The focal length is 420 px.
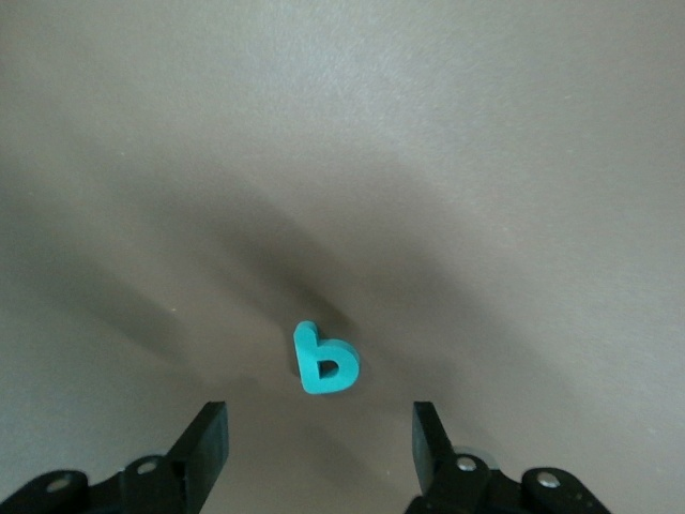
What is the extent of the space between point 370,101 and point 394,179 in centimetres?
3.1

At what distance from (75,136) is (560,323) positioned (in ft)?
0.71

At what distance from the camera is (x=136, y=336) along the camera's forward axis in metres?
0.18

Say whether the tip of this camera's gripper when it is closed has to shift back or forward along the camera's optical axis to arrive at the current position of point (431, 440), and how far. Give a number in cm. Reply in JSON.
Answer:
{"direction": "back", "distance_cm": 3.9}

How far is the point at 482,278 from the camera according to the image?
177mm

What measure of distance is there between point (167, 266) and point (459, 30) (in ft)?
0.49

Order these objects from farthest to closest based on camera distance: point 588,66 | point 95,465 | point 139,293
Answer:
1. point 95,465
2. point 139,293
3. point 588,66

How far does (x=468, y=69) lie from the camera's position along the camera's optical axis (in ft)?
0.51

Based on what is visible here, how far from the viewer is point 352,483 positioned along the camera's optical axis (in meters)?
0.20

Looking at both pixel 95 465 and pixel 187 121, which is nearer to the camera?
pixel 187 121

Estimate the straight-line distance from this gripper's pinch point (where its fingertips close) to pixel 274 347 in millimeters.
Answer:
39

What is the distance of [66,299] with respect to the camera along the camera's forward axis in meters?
0.18

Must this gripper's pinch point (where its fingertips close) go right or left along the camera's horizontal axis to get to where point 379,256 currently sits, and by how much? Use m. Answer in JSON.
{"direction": "right", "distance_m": 0.024}

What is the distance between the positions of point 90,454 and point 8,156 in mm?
141

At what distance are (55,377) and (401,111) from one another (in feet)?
0.64

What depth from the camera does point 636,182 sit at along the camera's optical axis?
16.7 centimetres

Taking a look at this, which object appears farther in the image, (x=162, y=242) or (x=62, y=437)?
(x=62, y=437)

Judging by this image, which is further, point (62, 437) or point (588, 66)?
point (62, 437)

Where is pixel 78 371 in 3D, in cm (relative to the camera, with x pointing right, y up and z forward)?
(-12.3, -5.0, 18.9)

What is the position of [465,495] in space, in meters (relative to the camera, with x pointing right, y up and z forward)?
(0.028, -0.055, 0.097)

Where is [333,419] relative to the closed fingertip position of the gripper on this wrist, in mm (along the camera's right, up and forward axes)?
(4, -12, 31)

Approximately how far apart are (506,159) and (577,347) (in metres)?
0.09

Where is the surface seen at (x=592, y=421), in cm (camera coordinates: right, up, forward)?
(11.7, -7.6, 19.5)

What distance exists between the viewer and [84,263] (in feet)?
0.58

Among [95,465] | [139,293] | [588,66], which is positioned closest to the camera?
[588,66]

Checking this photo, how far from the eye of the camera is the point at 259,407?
19.4cm

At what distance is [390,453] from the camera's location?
0.657 ft
